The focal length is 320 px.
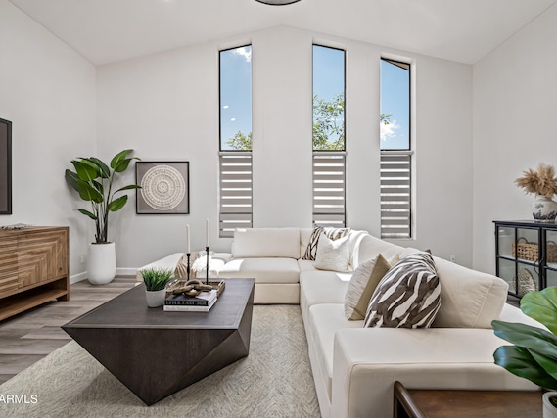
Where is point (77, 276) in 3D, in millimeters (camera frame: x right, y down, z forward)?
(-2826, 951, 4561)

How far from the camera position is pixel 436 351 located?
45.0 inches

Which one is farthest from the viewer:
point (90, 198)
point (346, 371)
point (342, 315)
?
point (90, 198)

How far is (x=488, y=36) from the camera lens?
13.3 feet

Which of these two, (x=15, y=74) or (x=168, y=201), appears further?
(x=168, y=201)

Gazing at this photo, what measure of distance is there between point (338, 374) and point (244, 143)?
4.21 metres

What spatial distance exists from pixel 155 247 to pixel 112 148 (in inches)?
65.1

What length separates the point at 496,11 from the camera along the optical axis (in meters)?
3.61

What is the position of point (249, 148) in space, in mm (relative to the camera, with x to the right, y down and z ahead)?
(-454, -940, 4996)

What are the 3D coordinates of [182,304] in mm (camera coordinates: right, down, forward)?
(-571, 571, 1923)

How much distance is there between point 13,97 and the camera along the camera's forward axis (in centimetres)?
352

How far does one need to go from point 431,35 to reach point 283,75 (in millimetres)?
2066

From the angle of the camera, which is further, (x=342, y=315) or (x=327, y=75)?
(x=327, y=75)

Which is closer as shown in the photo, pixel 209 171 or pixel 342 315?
pixel 342 315

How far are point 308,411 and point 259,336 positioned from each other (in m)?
0.97

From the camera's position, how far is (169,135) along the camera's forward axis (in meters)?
4.94

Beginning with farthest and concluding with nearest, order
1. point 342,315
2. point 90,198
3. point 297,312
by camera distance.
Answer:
point 90,198
point 297,312
point 342,315

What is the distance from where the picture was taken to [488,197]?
438cm

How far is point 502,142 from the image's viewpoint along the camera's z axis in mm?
4107

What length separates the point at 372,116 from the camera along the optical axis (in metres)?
4.84

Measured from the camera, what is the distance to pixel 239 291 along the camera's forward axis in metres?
2.39

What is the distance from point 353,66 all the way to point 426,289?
169 inches

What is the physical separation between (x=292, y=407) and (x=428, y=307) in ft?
3.00
